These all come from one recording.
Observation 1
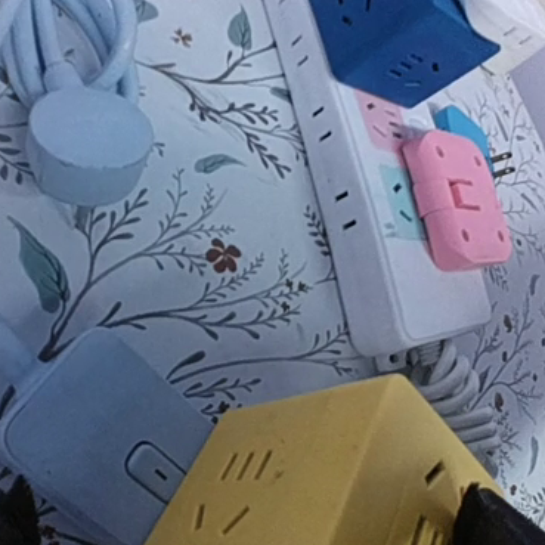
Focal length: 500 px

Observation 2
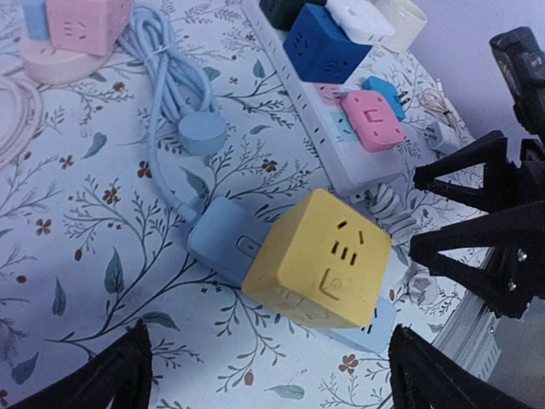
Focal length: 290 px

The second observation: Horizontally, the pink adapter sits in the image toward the left.
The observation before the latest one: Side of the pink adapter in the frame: right.
